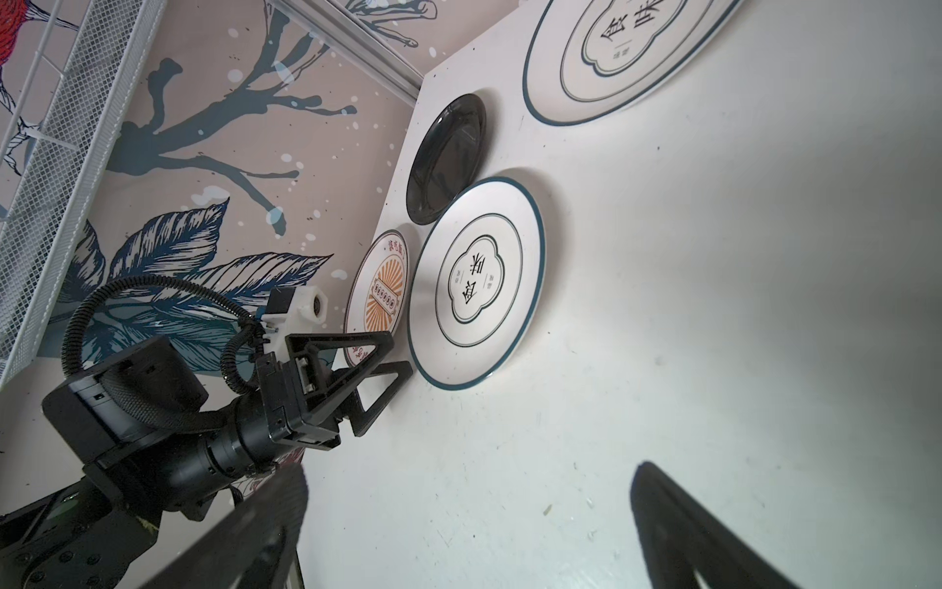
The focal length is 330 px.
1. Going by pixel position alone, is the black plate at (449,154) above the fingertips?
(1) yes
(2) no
(1) yes
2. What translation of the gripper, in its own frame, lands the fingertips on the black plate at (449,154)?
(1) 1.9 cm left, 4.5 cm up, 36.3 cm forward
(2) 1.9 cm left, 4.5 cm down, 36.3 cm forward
(1) 1.9 cm left, 4.5 cm up, 36.3 cm forward
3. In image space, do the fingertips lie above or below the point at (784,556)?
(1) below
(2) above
(2) above
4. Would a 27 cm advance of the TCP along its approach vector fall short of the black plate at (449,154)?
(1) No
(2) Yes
(2) Yes
